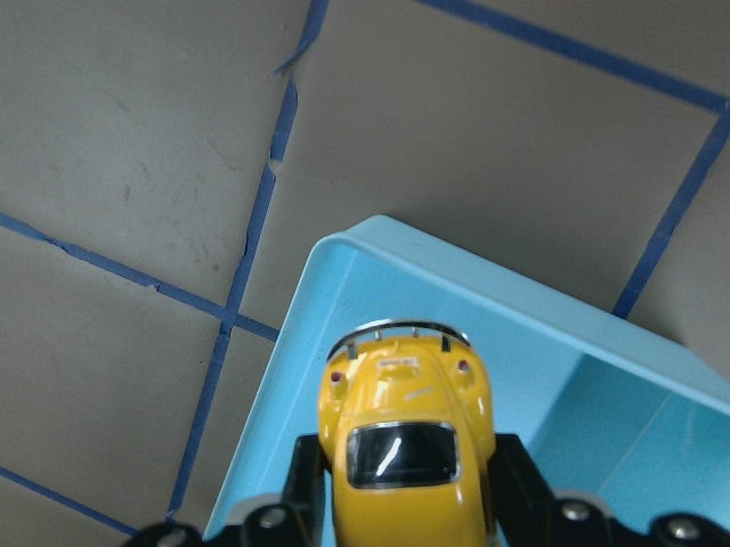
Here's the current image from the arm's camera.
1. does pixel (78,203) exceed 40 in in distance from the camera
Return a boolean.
false
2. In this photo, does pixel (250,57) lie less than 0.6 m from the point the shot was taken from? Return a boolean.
true
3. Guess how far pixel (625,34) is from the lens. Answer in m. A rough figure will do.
0.28
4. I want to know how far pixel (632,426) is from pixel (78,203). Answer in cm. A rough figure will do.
41
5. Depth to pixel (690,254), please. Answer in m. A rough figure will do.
0.31
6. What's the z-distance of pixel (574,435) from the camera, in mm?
354
